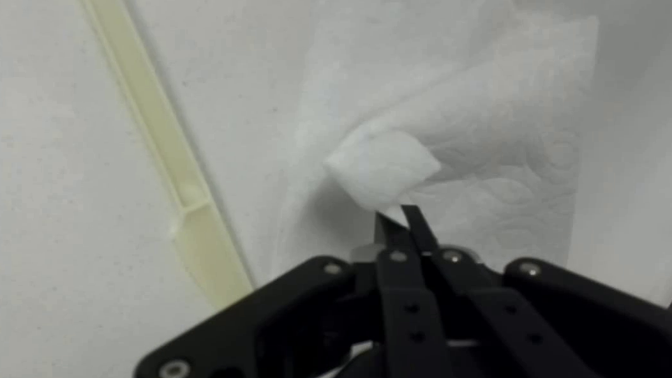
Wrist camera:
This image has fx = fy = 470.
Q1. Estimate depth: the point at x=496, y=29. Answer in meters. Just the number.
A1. 0.176

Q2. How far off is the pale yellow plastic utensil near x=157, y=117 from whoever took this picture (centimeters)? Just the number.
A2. 14.2

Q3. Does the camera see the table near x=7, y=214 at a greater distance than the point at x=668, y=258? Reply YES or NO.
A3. NO

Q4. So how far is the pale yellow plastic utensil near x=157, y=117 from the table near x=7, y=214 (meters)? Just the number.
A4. 0.051

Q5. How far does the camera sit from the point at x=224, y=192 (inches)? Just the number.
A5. 6.3

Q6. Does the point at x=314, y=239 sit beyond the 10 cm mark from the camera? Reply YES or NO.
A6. YES

